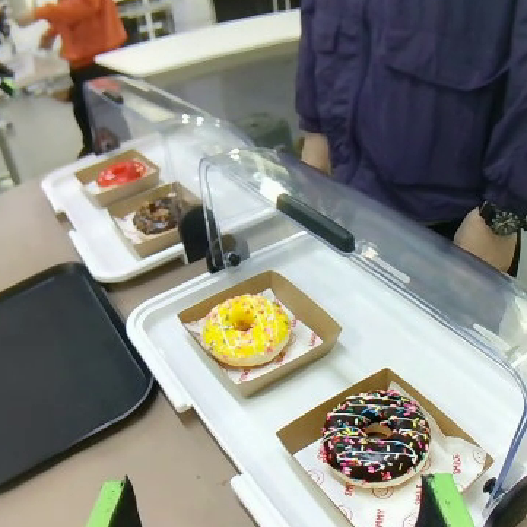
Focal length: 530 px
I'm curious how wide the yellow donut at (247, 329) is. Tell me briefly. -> I'd estimate 94 millimetres.
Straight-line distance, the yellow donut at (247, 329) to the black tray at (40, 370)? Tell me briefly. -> 264 millimetres or so.
